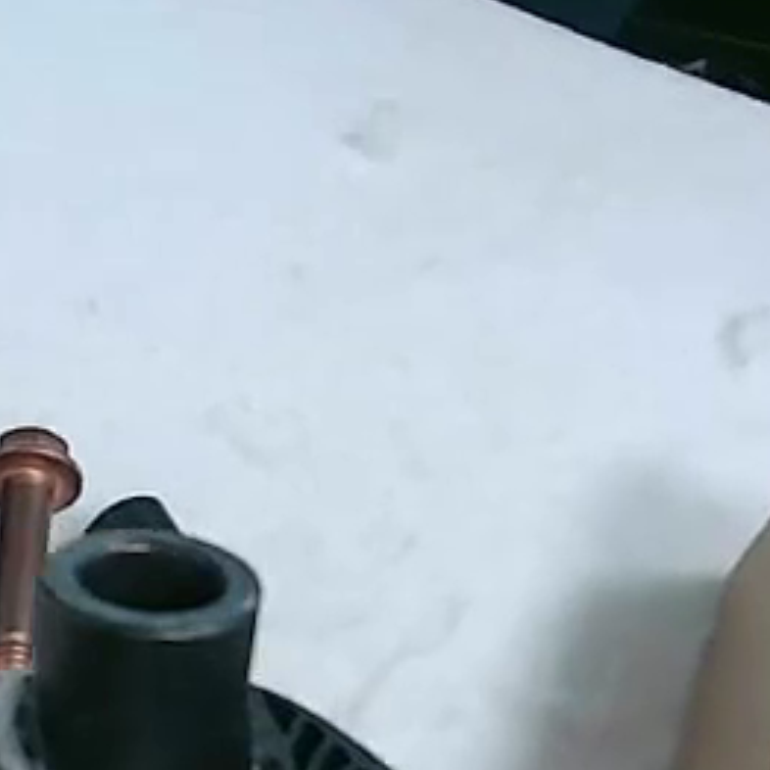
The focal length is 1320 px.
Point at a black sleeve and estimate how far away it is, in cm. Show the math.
Location: (145, 662)
Endpoints: (26, 727), (252, 739)
Span in the image = sqrt((252 - 26)^2 + (739 - 727)^2) = 226 px
Real span ≈ 2.2 cm
Depth = focal length * real span / span in the image = 1320 * 2.2 / 226 = 12.8 cm
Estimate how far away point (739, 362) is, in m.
0.341
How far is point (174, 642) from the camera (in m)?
0.118
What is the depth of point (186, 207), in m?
0.347
